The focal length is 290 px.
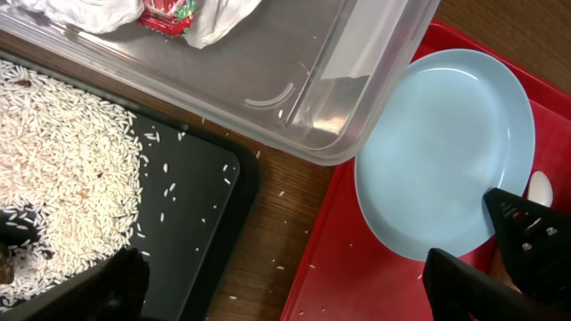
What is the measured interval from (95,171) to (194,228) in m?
0.079

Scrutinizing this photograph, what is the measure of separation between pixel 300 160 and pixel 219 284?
0.117 m

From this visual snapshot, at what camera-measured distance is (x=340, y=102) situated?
0.535 ft

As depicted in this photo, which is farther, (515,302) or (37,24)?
(37,24)

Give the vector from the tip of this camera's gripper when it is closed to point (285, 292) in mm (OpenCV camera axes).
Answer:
(0, 82, 159)

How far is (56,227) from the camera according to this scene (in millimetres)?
197

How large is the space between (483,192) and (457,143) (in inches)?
2.37

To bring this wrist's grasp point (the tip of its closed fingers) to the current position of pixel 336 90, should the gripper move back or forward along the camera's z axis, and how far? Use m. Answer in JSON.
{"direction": "forward", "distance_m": 0.081}

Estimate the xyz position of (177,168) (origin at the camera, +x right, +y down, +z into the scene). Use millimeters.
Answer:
(-80, 5, 212)

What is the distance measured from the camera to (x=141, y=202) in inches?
8.24

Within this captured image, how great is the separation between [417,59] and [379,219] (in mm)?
139

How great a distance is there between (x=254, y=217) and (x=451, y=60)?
0.212m

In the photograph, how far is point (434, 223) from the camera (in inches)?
10.80

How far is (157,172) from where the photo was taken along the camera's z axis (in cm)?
20.9

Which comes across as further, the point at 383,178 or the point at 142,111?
the point at 383,178

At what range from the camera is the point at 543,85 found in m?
0.269

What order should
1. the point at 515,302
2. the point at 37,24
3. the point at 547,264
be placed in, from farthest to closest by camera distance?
the point at 547,264, the point at 37,24, the point at 515,302

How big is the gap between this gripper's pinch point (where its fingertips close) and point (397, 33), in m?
0.118

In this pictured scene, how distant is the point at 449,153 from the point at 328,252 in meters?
0.144

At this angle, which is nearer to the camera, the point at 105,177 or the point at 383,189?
the point at 105,177

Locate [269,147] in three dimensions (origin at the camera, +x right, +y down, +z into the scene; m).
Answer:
(-0.013, -0.011, 0.229)

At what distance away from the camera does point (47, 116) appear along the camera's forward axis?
0.609 feet

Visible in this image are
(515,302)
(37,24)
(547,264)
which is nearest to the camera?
(515,302)

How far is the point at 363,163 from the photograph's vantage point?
24.6 cm

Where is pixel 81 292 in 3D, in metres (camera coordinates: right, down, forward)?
(-0.048, 0.031, 0.067)

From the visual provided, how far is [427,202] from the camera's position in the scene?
10.62 inches

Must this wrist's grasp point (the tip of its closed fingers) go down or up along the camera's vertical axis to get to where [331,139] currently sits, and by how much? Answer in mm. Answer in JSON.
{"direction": "up", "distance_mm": 44}
